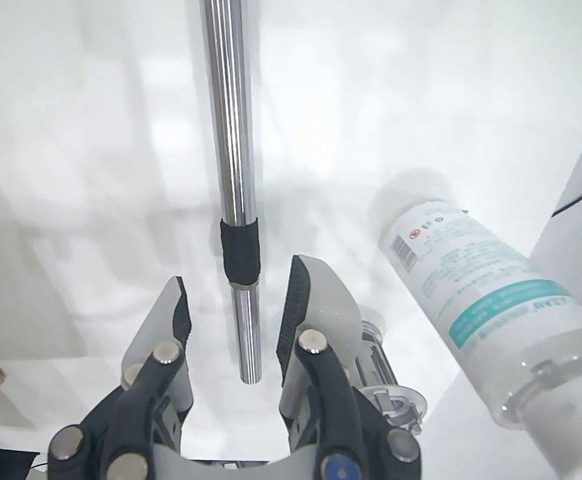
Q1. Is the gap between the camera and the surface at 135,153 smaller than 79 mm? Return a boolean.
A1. false

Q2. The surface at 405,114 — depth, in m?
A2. approximately 0.133 m

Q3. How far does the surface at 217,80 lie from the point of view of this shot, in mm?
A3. approximately 110 mm

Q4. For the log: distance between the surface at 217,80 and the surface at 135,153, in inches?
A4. approximately 2.0 in

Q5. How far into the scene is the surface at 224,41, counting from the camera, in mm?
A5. approximately 104 mm

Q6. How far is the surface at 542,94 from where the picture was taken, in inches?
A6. approximately 5.3 in

